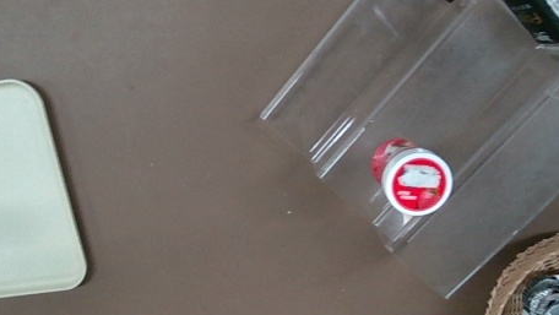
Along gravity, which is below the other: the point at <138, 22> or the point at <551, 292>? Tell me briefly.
The one that's lower is the point at <138, 22>.
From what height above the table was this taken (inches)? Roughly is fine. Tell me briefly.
The camera is 22in above the table.
